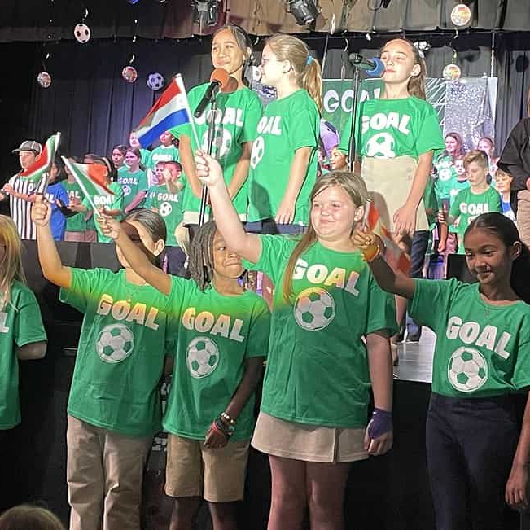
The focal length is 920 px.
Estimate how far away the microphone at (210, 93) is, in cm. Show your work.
Opposite edges: (223, 68), (199, 117)
Physical size across the view ~ 22.5 cm
Size in pixels = sqrt((223 - 199)**2 + (117 - 68)**2) = 55 px
Distance from the camera = focal length * physical size / size in pixels = 920 * 22.5 / 55 = 376.4 cm
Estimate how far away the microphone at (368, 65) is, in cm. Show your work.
Opposite edges: (349, 60), (384, 67)
Physical size across the view ~ 15.9 cm
Size in pixels = sqrt((384 - 349)**2 + (67 - 60)**2) = 36 px
Distance from the camera = focal length * physical size / size in pixels = 920 * 15.9 / 36 = 406.3 cm
